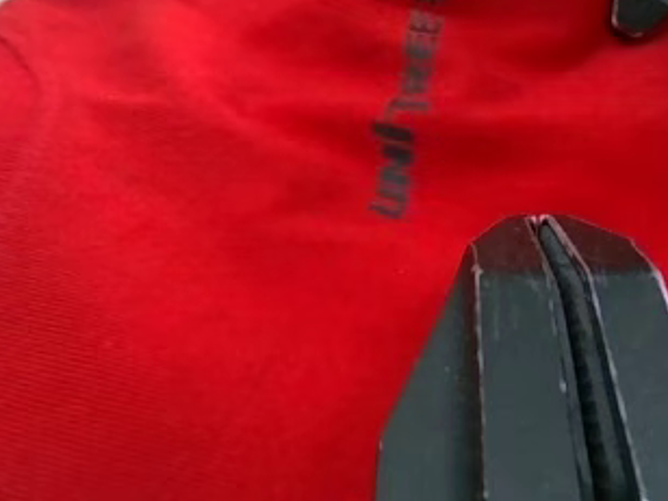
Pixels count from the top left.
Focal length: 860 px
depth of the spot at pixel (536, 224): 87 millimeters.
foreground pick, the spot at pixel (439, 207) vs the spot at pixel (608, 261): The spot at pixel (608, 261).
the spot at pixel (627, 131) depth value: 119 millimeters.
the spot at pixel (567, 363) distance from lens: 64 millimeters.
